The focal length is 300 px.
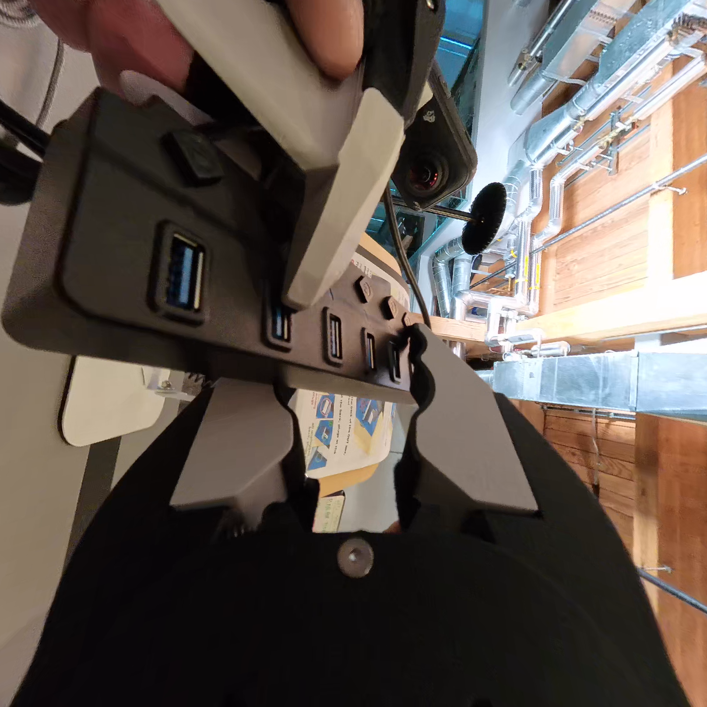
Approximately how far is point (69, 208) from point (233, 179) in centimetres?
3.3

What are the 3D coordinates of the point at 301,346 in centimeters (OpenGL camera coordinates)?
(-1.3, 0.2, -7.5)

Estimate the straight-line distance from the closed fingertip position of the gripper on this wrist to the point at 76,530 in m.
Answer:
0.320

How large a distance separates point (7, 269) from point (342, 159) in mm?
226

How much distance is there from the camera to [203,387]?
0.332 meters

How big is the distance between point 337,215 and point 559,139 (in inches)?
136.41

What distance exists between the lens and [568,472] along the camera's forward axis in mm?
68

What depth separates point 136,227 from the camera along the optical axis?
0.157 feet

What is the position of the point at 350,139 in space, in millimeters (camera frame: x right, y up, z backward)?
(-1, 49, -68)

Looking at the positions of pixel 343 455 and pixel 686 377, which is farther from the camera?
pixel 686 377

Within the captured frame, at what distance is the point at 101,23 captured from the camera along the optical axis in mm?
77

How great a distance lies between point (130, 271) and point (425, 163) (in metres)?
0.171

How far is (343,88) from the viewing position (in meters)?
0.073

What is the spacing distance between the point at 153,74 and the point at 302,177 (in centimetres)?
4.8

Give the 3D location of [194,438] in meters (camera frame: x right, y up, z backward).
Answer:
(-0.040, -0.021, -0.075)

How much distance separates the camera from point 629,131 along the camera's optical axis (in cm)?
223.8

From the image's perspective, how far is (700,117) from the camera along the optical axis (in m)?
2.020

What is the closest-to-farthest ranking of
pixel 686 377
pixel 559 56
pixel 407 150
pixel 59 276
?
pixel 59 276
pixel 407 150
pixel 686 377
pixel 559 56

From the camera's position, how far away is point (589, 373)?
5.677ft

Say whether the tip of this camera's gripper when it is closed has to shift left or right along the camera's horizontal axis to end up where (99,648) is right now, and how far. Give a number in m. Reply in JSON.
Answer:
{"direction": "left", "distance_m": 0.035}

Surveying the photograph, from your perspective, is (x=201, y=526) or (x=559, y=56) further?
(x=559, y=56)

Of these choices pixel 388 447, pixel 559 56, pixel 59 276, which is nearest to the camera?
pixel 59 276

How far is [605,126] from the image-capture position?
2.781 metres

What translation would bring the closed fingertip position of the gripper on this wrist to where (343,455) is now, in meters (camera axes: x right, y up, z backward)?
(-0.013, -0.145, -0.226)

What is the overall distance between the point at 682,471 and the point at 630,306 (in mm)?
1003

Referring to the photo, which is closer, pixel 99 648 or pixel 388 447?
pixel 99 648

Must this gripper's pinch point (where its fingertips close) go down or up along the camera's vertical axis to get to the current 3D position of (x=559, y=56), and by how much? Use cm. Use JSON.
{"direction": "up", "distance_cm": 261.5}
